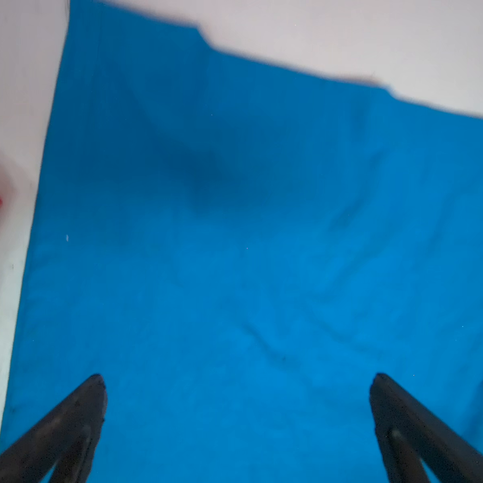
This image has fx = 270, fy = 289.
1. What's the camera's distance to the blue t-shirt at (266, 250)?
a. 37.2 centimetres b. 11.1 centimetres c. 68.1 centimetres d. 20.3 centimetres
d. 20.3 centimetres
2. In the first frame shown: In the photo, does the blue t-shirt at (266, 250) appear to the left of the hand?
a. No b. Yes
a. No
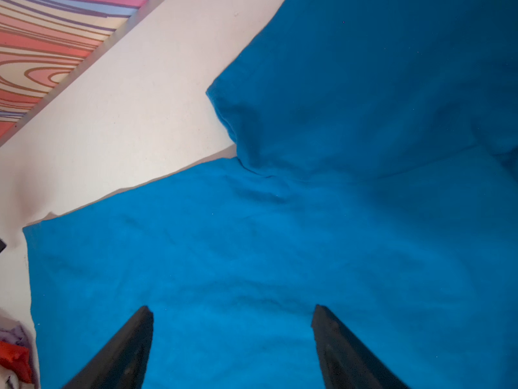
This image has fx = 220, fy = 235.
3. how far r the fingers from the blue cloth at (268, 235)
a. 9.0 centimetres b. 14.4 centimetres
a. 9.0 centimetres
